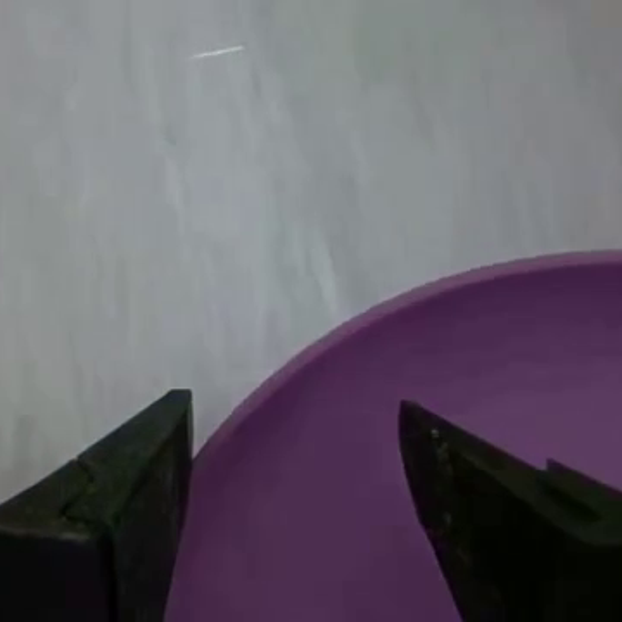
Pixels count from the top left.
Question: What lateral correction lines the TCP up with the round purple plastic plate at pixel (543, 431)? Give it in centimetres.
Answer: 5.2 to the right

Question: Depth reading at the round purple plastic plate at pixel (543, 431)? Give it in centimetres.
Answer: 11.3

